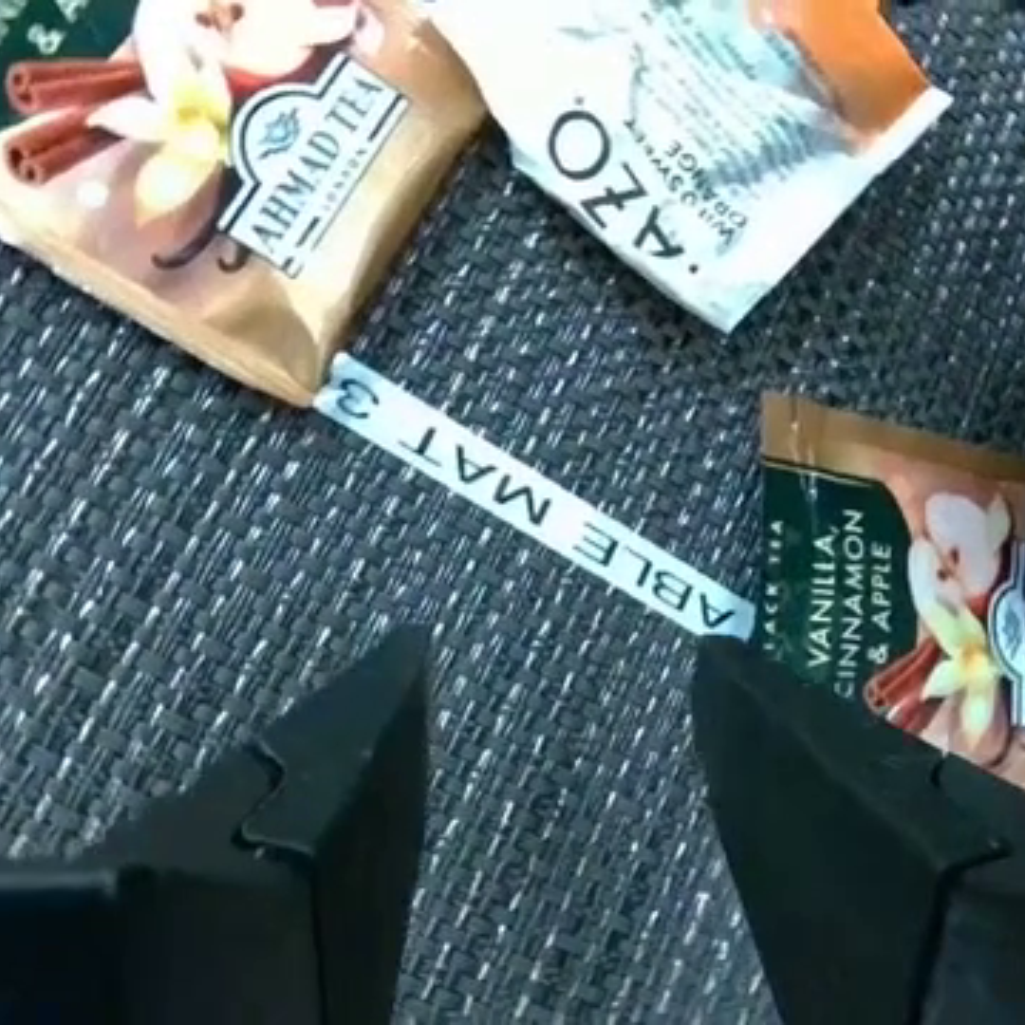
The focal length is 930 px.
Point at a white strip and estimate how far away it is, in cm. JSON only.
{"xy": [363, 400], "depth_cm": 14.0}
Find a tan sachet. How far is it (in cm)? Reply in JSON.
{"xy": [901, 624], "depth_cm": 16.6}
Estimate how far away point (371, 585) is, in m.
0.137
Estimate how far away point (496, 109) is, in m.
0.141
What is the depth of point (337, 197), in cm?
13.3
